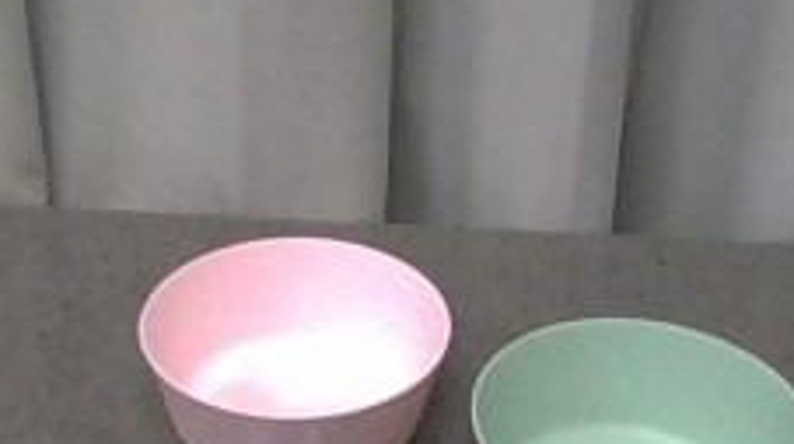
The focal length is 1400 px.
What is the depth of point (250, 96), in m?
0.66
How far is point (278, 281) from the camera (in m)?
0.59
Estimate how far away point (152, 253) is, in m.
0.67
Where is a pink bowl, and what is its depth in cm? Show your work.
Position in the image: (292, 351)
Opposite edges: (152, 363), (438, 363)
Span in the image = 438 - 152 = 286 px
Physical span ≈ 11.2 cm
Depth = focal length * physical span / span in the image = 1400 * 11.2 / 286 = 54.8 cm
